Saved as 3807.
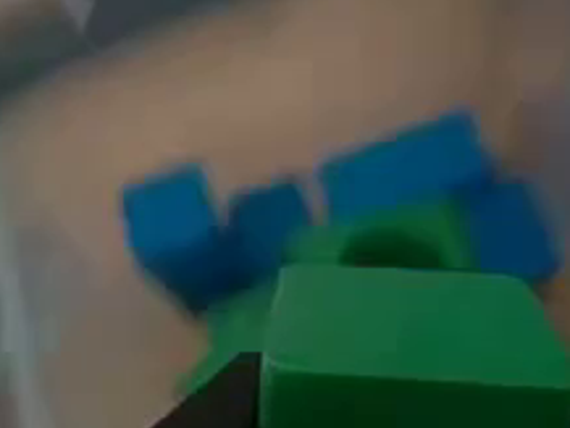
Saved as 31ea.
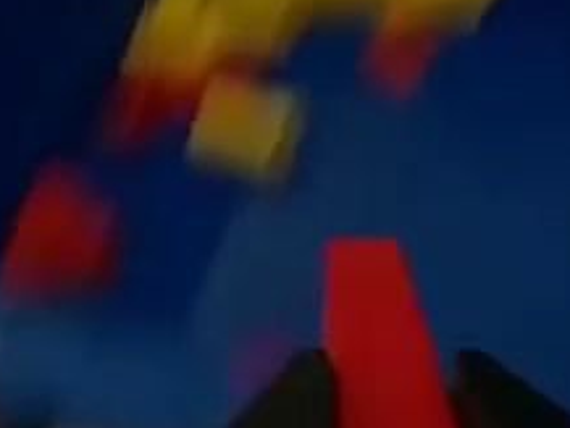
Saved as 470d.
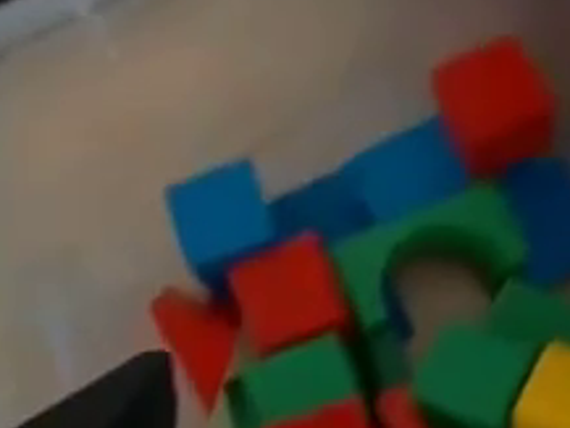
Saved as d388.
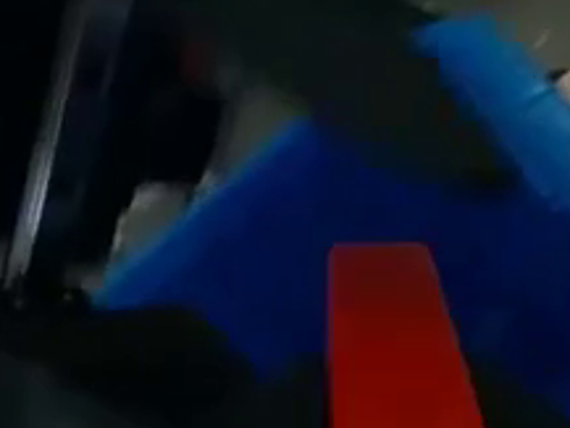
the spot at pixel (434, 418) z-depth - 8.3 centimetres.
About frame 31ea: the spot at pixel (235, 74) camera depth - 56.6 centimetres.
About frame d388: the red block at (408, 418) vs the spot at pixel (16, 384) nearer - The red block at (408, 418).
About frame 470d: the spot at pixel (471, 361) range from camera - 24.9 centimetres.
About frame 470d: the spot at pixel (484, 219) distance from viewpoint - 27.6 centimetres.
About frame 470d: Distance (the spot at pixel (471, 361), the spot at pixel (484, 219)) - 5.1 centimetres.
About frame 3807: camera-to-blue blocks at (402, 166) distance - 30.5 centimetres.
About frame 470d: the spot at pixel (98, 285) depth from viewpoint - 33.0 centimetres.
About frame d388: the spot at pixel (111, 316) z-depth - 16.6 centimetres.
